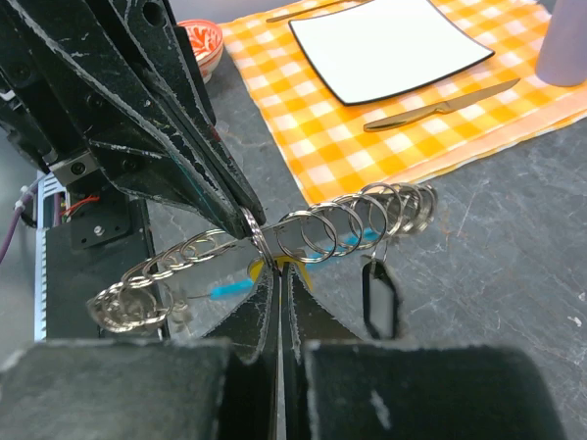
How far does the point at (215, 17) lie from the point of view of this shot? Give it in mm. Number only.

675

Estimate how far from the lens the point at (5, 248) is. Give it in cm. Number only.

43.7

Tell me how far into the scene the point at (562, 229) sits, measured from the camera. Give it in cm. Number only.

38.1

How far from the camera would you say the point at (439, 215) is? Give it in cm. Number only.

40.6

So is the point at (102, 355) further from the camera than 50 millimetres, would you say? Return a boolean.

False

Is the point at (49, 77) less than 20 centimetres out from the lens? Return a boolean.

True

